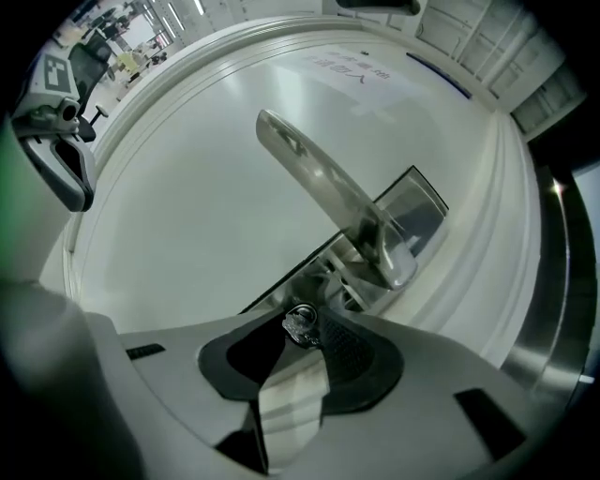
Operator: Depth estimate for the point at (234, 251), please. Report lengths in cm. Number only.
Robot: 13.6
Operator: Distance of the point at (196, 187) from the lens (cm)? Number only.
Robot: 15.1
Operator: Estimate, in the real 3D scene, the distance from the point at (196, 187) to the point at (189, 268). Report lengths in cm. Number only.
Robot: 10.1
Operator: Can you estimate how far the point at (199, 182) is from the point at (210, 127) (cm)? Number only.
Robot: 10.7
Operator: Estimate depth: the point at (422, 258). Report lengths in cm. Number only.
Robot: 11.9
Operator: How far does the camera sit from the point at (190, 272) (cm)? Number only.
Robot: 13.5
